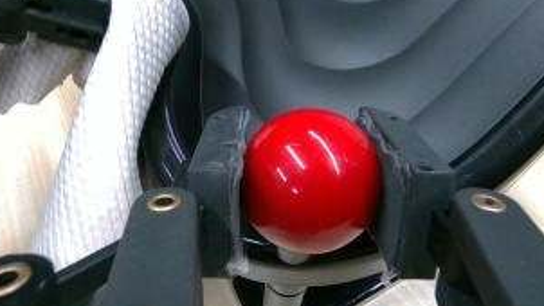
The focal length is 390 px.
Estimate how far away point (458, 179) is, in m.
0.09
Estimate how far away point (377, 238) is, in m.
0.08
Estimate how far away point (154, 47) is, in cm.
11.9
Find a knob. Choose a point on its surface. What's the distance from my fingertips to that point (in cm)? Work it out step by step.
Where the fingertips would meet: pixel (298, 139), depth ≈ 11.2 cm
Knob: pixel (314, 179), depth ≈ 6.9 cm
Forward = object depth − fingertip depth = 6.9 − 11.2 = -4.3 cm
Right of the fingertips ≈ -0.1 cm
Down from the fingertips ≈ 0.5 cm
Straight-line distance = √(forward² + right² + down²) = √((-4.3)² + (-0.1)² + 0.5²) = 4.3 cm
